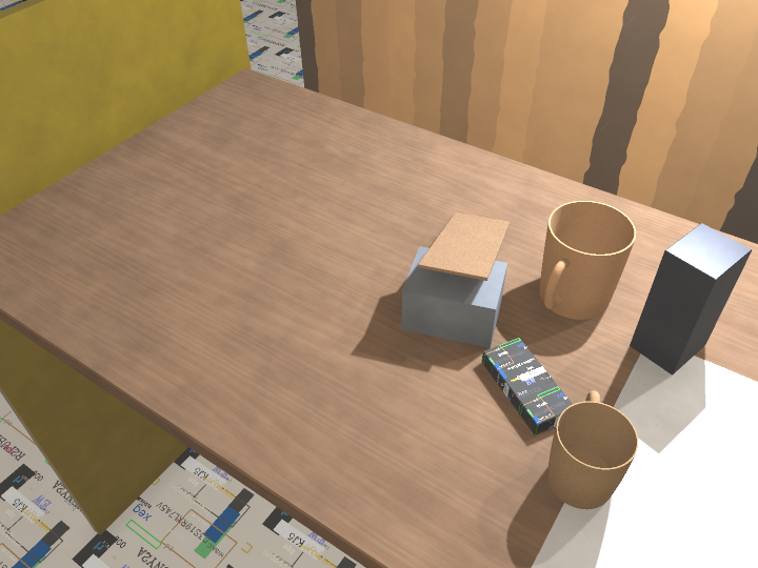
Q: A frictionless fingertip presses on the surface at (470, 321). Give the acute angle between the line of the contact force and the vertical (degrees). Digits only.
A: 90
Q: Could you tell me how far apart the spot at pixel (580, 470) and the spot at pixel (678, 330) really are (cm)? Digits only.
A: 21
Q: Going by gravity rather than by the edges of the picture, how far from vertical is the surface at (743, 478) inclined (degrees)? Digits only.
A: 90
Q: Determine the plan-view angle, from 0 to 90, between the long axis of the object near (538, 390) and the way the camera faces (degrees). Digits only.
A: 24
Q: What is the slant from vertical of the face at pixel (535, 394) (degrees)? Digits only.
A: 90
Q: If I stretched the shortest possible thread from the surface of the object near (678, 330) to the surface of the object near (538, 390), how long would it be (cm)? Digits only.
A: 12
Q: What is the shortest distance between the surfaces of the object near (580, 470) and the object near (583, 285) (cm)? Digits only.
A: 13
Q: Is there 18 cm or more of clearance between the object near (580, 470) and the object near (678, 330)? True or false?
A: false
